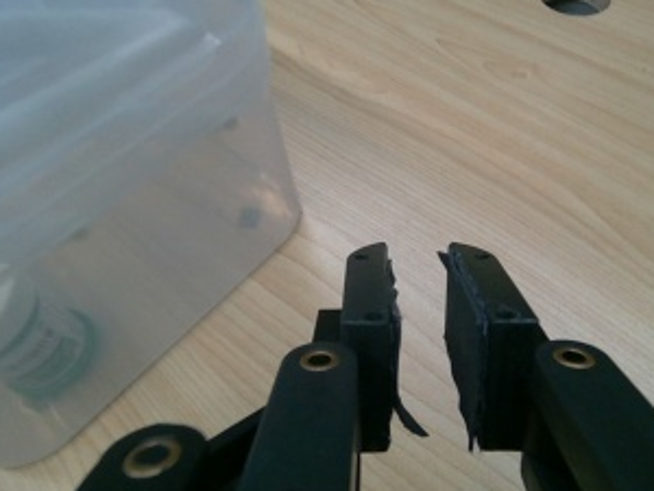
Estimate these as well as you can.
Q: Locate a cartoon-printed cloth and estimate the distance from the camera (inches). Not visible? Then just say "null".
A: null
Q: Which object, pixel (465, 9) or the box wall at (103, 206), has more distance to the camera? Not visible? Then just say "null".
A: Pixel (465, 9)
Q: Which one's nearer, pixel (437, 487) or pixel (530, 97)?
A: Pixel (437, 487)
Q: camera to pixel (445, 406) distance pls
Use inches.
A: 7.4 inches
